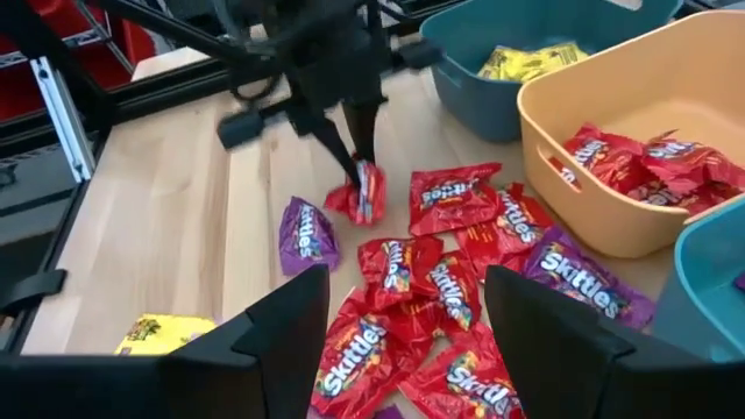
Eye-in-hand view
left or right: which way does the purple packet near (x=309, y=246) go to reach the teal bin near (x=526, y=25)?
Right.
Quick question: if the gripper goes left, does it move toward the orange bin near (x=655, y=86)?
No.
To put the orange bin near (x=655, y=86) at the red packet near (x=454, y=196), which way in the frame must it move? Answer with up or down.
Down.
